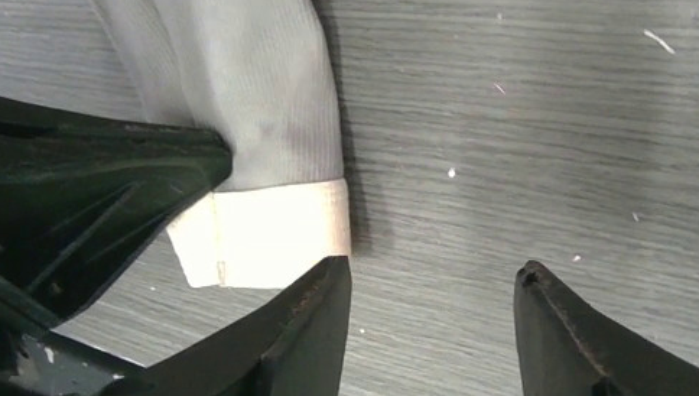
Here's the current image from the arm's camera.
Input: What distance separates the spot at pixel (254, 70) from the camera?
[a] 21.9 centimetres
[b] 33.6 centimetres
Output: a
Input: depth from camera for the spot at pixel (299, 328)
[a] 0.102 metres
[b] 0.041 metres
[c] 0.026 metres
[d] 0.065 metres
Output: a
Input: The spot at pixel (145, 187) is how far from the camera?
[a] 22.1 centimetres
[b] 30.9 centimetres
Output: a
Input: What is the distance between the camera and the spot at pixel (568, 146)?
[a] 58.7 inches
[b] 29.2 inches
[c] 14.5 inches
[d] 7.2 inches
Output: d
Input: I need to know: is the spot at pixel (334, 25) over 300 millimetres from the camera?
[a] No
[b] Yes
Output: a
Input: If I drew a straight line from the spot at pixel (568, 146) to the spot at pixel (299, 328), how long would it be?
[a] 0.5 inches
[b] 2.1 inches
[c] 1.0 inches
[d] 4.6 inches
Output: d
